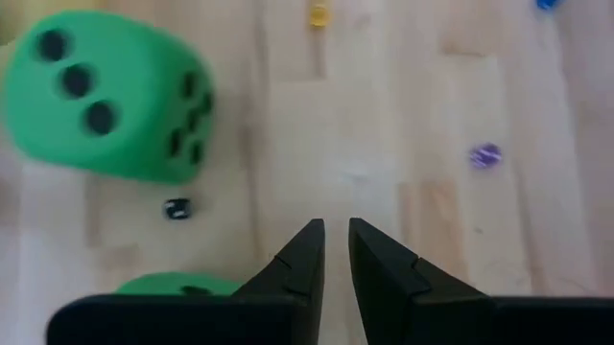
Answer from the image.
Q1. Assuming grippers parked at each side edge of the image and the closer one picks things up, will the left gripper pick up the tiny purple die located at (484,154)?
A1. No

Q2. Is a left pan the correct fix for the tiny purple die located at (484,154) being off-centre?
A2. No

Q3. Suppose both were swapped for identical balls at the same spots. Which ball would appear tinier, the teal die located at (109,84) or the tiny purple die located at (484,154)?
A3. The tiny purple die

